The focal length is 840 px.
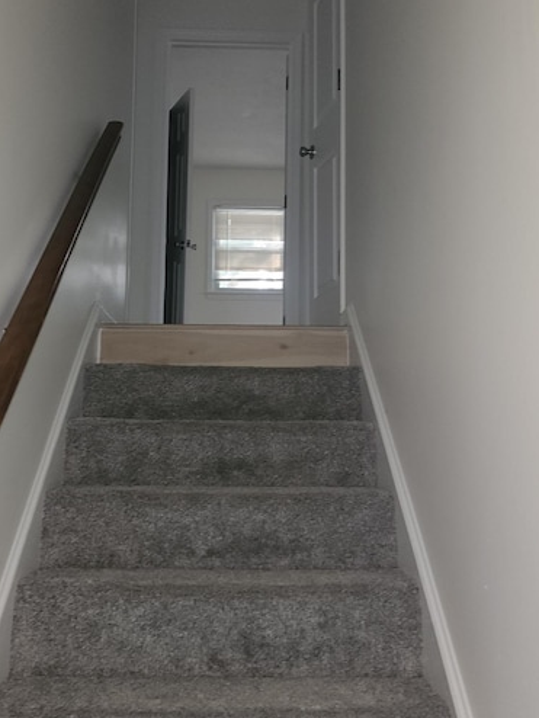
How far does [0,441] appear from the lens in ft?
5.92

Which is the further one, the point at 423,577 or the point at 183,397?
the point at 183,397

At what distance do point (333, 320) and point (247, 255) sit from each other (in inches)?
175

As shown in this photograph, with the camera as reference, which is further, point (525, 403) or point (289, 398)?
point (289, 398)

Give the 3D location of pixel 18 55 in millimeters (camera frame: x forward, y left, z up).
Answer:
(1945, 597, 719)

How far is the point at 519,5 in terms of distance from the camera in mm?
1454

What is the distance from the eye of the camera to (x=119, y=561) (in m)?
2.14

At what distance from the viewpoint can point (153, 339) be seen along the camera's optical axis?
3.08m

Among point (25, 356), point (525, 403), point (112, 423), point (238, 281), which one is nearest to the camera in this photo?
point (525, 403)

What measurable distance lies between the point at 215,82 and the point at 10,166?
4640 millimetres

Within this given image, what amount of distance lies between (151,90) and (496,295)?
374cm

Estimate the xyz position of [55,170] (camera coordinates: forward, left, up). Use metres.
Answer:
(2.40, 0.62, 0.55)

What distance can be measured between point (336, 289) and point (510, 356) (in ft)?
6.66

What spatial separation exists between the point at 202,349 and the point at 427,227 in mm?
1213

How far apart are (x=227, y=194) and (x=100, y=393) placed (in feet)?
18.0

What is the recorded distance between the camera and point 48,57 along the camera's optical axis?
2.27m

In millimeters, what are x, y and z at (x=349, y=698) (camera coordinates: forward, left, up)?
(1796, -165, -707)

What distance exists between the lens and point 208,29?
493cm

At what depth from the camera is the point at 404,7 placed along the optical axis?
2.35m

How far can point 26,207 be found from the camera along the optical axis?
2074mm

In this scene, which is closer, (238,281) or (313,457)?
(313,457)

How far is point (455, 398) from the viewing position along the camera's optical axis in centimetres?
180

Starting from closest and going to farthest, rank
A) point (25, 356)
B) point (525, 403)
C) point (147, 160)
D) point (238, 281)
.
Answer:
point (525, 403) < point (25, 356) < point (147, 160) < point (238, 281)
